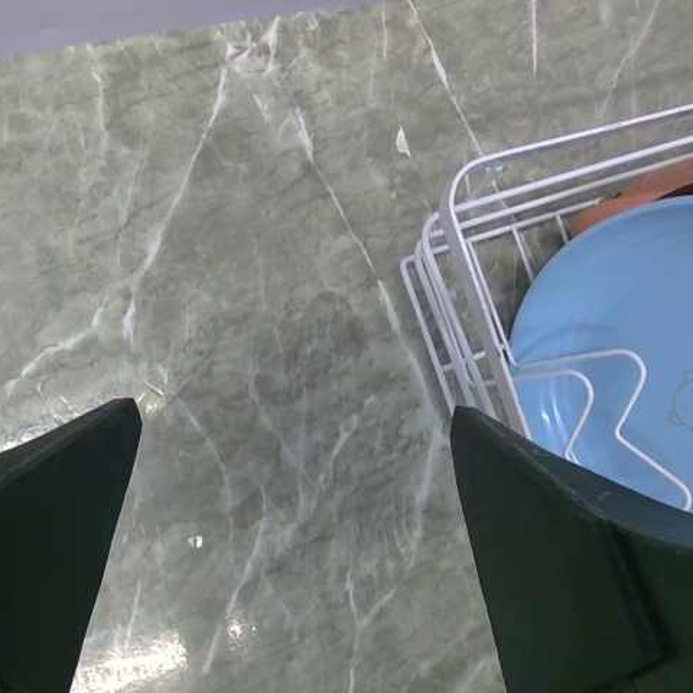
how far sideways is the blue plate near (672, 282) from the tool tip
(in inches) Just the number. Positive means right.
+6.4

sideways offset the rack near (508, 205) vs gripper
(in inches) Just the number. Use signs: + is right.
+4.8

Advance the TCP 2 inches along its approach direction: would it remain short of the blue plate near (672, 282)? Yes or no?
yes

